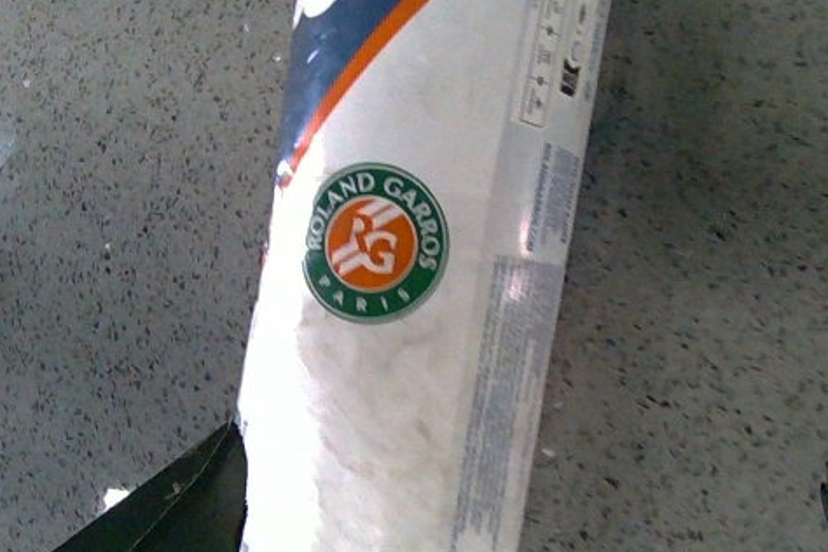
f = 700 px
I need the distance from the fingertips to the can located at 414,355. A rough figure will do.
0.04 metres.
